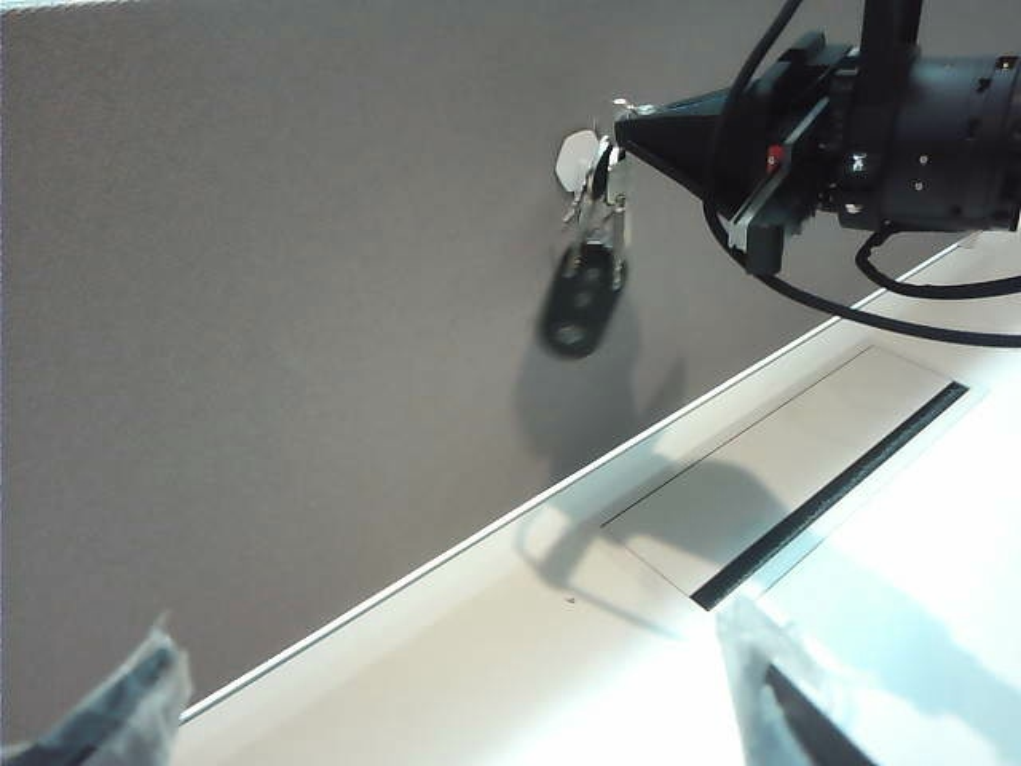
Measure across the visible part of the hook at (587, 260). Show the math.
Real span ≈ 13.4 cm
Opposite edges: (578, 356), (599, 137)
Span in pixels = √((599 - 578)² + (356 - 137)²) = 220 px
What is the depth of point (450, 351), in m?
0.382
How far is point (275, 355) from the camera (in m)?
0.313
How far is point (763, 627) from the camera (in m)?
0.439
